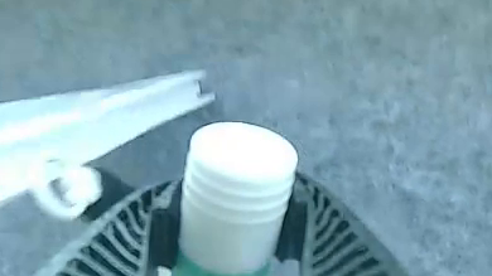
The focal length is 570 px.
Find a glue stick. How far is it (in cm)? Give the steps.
Pixel: (226, 160)
Edge pixels: (179, 249), (267, 263)
Size in pixels = √((267 − 179)² + (263 − 249)²) = 89 px
Real size ≈ 1.9 cm
Distance from the camera = focal length × real size ÷ size in pixels = 570 × 1.9 ÷ 89 = 12.2 cm
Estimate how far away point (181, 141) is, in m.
0.349
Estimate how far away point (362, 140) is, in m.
0.309
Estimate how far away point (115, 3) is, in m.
0.424
